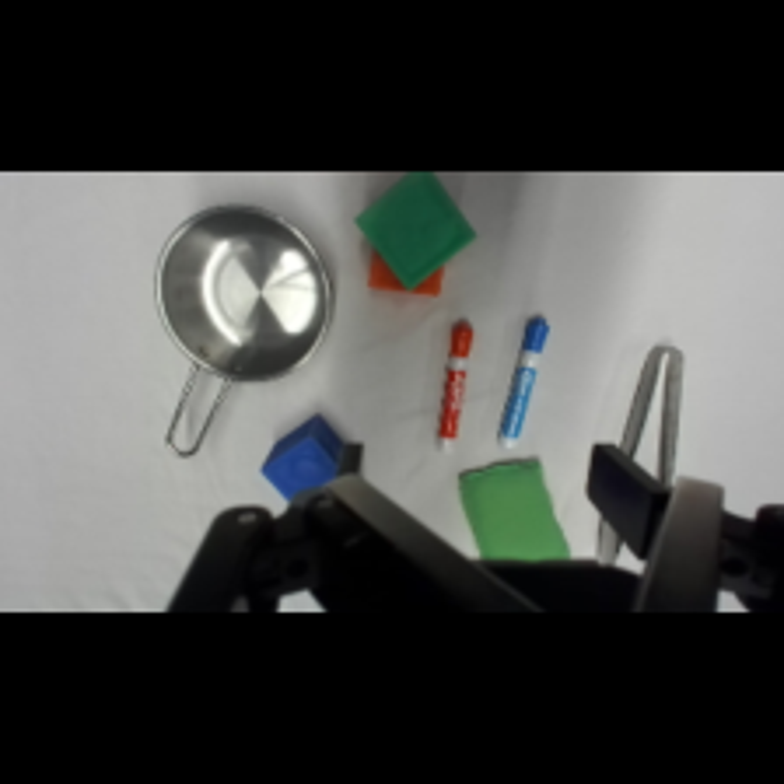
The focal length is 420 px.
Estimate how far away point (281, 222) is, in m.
0.331
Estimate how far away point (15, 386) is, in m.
0.388
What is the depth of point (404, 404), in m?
0.410
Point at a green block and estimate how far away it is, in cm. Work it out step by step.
Location: (414, 225)
Edge pixels: (380, 254), (450, 202)
Size in pixels = √((450 - 380)² + (254 - 202)²) = 87 px
Actual size ≈ 6.4 cm
Depth = focal length · actual size / size in pixels = 420 · 6.4 / 87 = 30.9 cm
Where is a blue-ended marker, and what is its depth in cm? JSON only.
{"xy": [537, 330], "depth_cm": 38.2}
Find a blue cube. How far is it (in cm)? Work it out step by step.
Location: (309, 460)
Edge pixels: (273, 482), (337, 439)
Size in pixels = √((337 - 273)² + (482 - 439)²) = 77 px
Actual size ≈ 6.7 cm
Depth = focal length · actual size / size in pixels = 420 · 6.7 / 77 = 36.5 cm
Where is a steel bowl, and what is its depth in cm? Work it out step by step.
Location: (239, 292)
Edge pixels: (171, 334), (328, 325)
Size in pixels = √((328 - 171)² + (334 - 325)²) = 157 px
Actual size ≈ 12.5 cm
Depth = focal length · actual size / size in pixels = 420 · 12.5 / 157 = 33.4 cm
